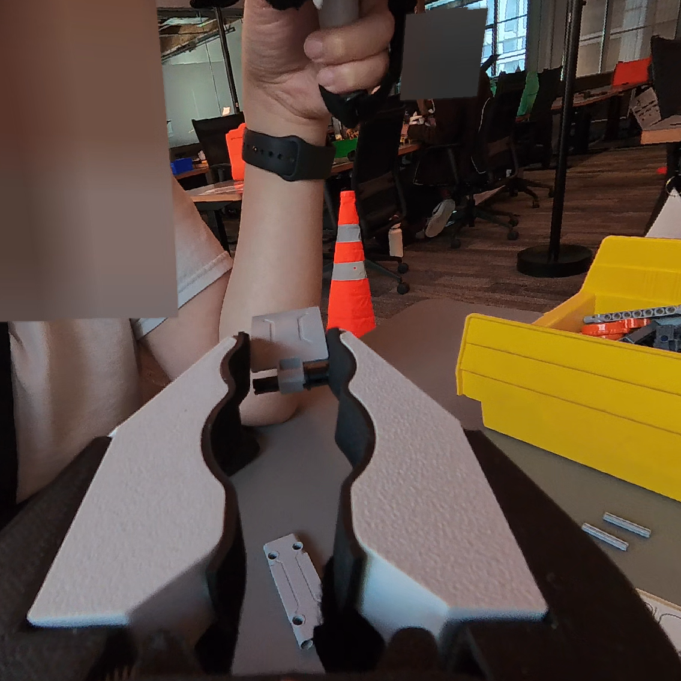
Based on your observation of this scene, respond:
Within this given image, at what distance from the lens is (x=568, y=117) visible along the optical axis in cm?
248.3

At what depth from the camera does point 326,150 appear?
341 mm

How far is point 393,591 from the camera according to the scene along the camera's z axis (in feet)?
0.217

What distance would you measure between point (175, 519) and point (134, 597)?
1.4 cm

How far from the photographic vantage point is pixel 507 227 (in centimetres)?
349.0

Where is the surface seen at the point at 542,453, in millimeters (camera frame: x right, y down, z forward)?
(144, 84, 361)

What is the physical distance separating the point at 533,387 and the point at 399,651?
0.311m

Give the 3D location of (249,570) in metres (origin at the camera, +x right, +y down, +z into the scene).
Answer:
(-0.057, 0.143, 0.283)

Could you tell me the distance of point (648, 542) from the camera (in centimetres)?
28.0

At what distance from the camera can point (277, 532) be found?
12.25 inches

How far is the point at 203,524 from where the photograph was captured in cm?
7.2

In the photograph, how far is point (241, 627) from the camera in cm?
24.9

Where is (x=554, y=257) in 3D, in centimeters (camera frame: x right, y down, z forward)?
(111.9, -42.2, 275.4)

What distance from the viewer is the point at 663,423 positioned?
28.8cm
